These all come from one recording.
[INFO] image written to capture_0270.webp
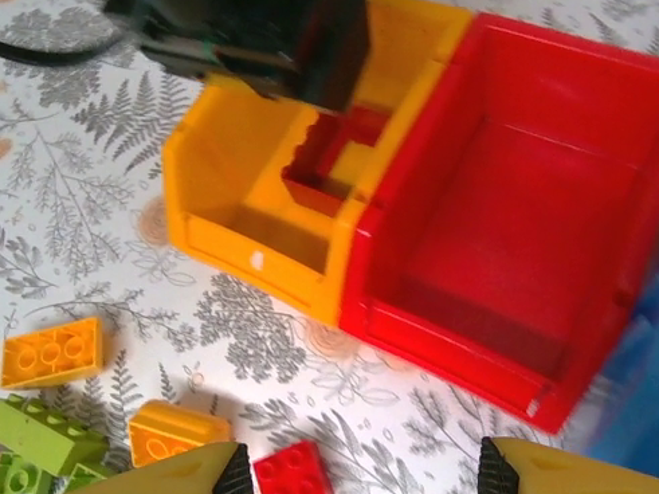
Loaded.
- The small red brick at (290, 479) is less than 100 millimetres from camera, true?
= no
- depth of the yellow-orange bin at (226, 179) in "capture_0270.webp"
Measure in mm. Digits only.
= 333
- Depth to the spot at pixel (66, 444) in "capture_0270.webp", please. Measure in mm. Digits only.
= 286
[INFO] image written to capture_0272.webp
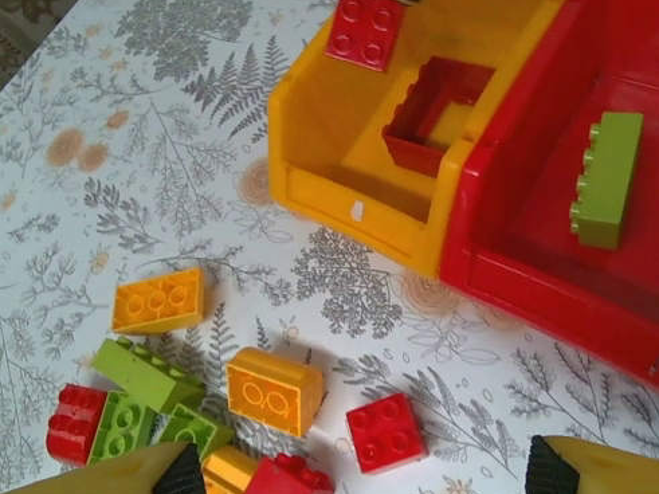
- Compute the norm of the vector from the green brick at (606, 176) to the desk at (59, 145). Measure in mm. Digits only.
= 443
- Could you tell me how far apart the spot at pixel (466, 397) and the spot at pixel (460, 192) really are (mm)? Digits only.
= 107
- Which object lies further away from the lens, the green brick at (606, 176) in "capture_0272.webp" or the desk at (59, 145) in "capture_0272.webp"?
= desk
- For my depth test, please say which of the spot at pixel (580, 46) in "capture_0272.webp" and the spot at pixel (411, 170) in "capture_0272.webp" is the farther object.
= spot at pixel (411, 170) in "capture_0272.webp"
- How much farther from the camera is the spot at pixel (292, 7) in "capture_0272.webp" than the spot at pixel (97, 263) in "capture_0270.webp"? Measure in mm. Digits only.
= 76
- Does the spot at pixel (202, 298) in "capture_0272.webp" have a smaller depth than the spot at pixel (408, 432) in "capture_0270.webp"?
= no
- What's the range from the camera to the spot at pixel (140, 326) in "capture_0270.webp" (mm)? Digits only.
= 340
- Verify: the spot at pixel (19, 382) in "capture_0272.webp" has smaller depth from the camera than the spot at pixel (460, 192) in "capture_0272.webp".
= no
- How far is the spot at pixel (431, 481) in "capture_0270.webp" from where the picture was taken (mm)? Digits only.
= 264
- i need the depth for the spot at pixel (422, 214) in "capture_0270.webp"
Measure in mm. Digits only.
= 298
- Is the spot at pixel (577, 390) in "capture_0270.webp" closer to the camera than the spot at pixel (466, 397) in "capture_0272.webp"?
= yes
